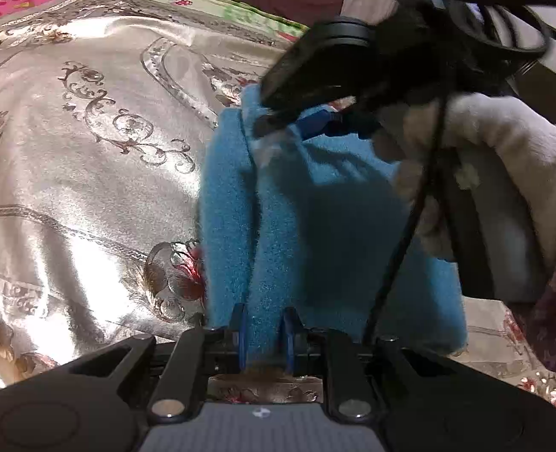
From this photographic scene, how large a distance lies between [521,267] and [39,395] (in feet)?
0.568

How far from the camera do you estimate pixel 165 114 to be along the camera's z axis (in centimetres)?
28.6

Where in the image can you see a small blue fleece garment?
[322, 221]

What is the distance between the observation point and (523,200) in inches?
4.39

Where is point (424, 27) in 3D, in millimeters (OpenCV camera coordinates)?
(68, -90, 112)

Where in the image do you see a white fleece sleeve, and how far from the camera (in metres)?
(514, 148), 0.105 metres

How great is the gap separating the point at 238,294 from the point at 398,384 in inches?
3.96

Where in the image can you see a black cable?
(409, 235)

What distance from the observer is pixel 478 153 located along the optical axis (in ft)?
0.409

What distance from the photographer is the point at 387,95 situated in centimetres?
15.9

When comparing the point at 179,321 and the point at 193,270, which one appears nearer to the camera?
the point at 179,321

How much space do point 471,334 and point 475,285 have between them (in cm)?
20.9

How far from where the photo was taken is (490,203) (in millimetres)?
122

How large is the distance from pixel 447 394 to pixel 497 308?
395 millimetres

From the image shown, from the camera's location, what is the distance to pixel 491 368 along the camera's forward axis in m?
0.261

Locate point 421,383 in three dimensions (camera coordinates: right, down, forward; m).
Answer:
(0.035, 0.038, 0.065)

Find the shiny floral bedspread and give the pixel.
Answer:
(67, 166)

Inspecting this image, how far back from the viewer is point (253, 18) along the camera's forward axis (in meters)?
0.963

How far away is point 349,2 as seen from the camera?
162.0 centimetres

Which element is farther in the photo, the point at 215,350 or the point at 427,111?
the point at 427,111

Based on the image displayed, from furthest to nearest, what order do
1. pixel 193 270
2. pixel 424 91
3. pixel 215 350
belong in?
pixel 193 270, pixel 424 91, pixel 215 350
